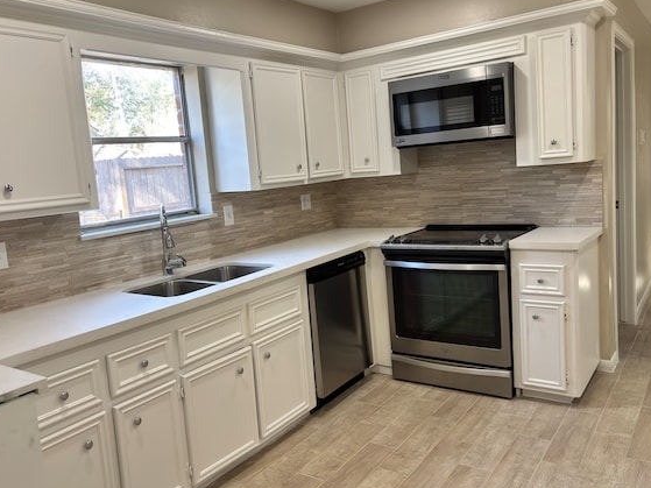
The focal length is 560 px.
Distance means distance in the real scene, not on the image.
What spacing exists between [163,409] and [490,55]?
106 inches

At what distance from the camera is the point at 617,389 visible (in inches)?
131

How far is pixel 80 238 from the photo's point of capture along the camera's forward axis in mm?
2659

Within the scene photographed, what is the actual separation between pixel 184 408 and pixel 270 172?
1559 mm

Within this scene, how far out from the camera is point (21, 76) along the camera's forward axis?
2158mm

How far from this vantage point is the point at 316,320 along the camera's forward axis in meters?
3.21

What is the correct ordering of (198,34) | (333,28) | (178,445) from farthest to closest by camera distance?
(333,28)
(198,34)
(178,445)

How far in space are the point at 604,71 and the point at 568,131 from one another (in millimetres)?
500

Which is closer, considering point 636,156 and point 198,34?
point 198,34

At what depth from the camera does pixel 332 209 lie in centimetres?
452

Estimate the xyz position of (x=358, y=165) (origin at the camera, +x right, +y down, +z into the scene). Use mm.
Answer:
(234, -562, 4055)

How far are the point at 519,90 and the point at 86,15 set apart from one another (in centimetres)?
240

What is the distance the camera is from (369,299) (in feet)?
12.2

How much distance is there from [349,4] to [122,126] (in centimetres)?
192

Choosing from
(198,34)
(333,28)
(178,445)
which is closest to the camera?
(178,445)

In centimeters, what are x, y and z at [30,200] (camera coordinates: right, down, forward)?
(-117, -17, 219)

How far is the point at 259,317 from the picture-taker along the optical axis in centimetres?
282

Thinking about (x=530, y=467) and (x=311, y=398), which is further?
(x=311, y=398)

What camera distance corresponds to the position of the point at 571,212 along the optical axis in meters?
3.55

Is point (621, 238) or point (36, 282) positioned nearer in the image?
point (36, 282)

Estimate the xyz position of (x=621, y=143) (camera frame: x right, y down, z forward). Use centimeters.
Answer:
(224, -76, 433)

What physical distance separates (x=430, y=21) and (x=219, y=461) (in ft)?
9.82

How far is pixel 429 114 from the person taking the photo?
3631 millimetres
